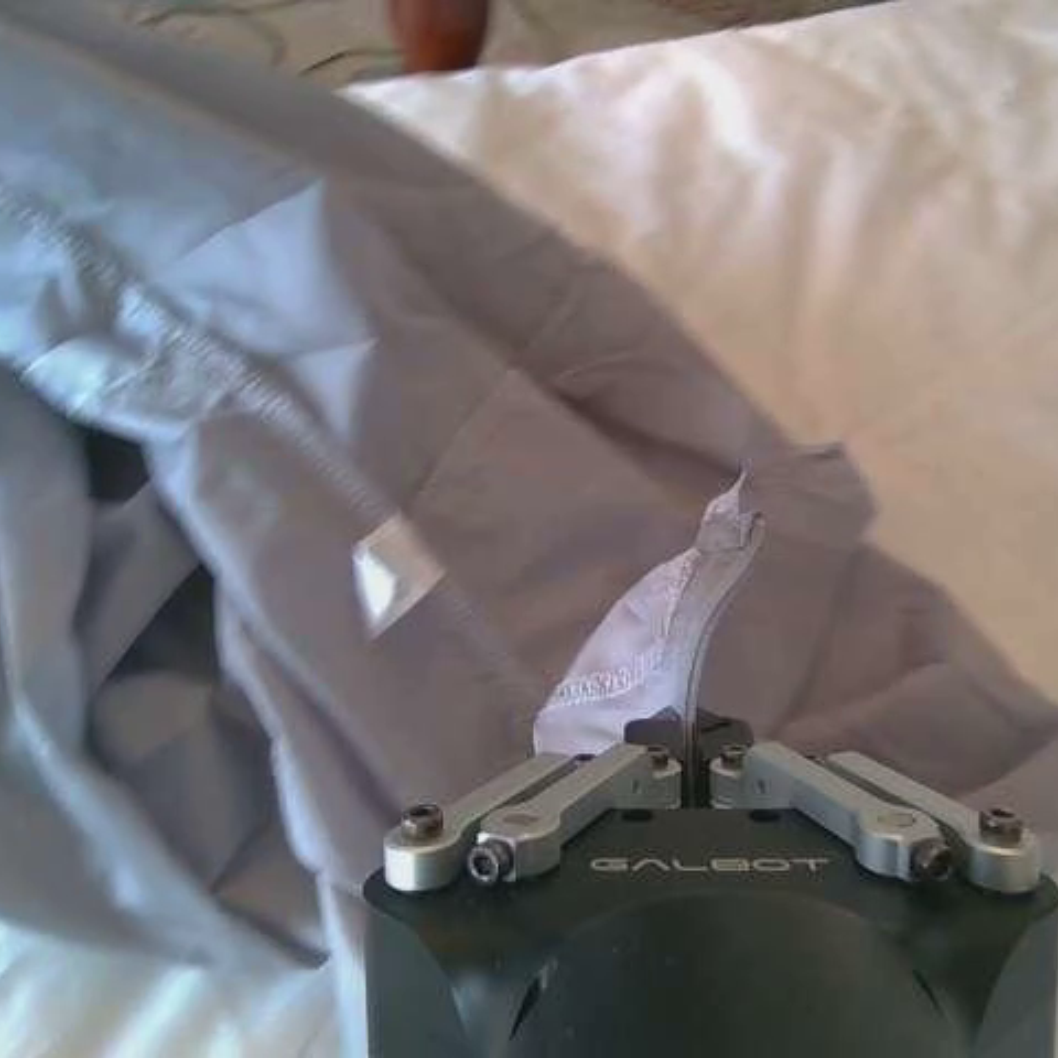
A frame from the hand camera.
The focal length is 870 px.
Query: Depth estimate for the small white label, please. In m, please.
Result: 0.27 meters
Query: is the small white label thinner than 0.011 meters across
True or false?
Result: false
